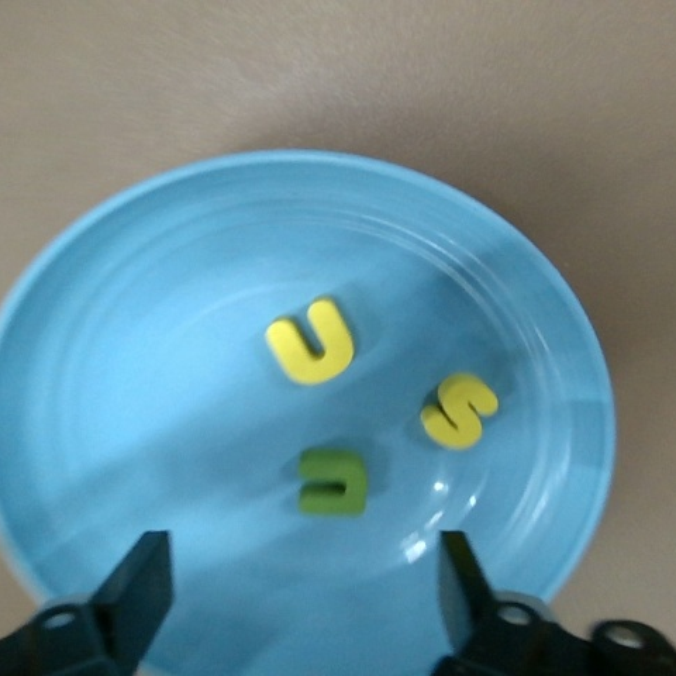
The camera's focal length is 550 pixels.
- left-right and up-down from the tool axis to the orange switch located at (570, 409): no orange switch in view
- wrist cam up-down from the tool axis to the blue plate located at (97, 354): up by 5.9 cm
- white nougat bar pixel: can't see any white nougat bar
